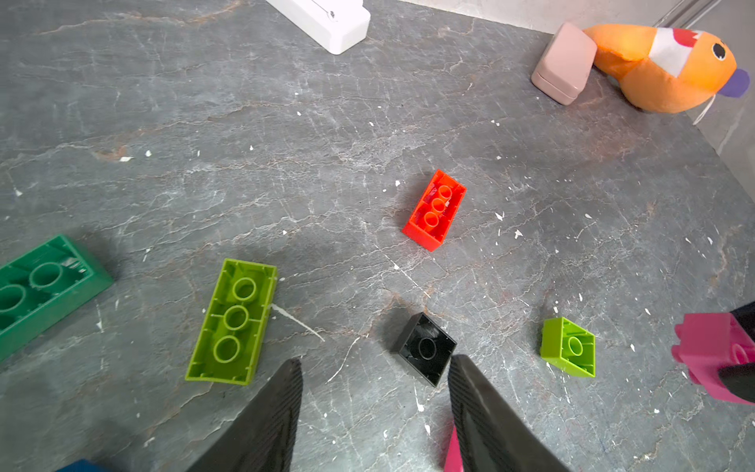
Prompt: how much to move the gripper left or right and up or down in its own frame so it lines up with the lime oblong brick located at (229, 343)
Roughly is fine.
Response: 9 cm left, then 4 cm down.

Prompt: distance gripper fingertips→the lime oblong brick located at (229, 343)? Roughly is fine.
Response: 11 cm.

